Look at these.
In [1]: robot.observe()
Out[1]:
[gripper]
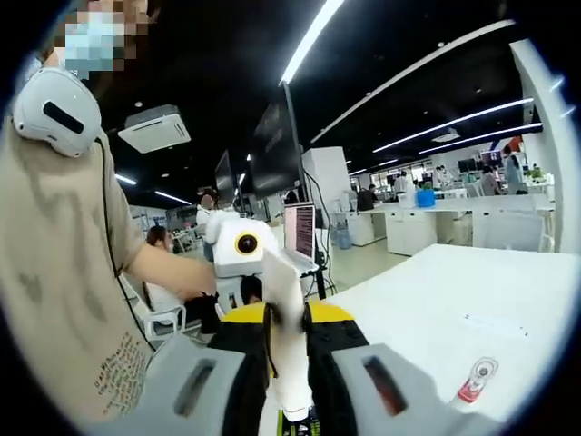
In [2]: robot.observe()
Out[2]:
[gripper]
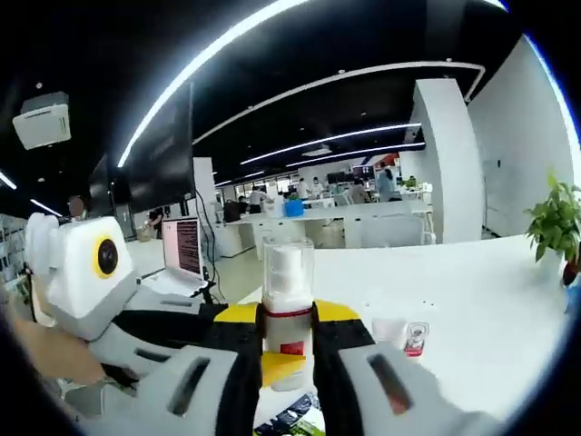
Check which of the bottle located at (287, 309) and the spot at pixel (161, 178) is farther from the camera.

spot at pixel (161, 178)

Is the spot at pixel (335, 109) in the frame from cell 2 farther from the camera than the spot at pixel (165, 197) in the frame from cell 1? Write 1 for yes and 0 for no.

0

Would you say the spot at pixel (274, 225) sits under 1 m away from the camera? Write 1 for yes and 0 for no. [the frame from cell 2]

0

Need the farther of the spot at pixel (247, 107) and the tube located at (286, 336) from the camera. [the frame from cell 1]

spot at pixel (247, 107)

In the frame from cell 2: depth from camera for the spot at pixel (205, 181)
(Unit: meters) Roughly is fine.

4.5

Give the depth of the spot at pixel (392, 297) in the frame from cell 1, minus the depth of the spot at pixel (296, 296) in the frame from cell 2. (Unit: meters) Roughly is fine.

0.5

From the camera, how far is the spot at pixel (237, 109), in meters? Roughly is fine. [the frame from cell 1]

2.5

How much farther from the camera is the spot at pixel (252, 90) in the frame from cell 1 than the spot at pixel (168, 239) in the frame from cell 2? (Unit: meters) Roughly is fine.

1.4

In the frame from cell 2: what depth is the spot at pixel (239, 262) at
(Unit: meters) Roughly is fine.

3.4

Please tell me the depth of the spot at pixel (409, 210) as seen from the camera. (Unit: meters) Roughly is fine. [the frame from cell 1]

2.3

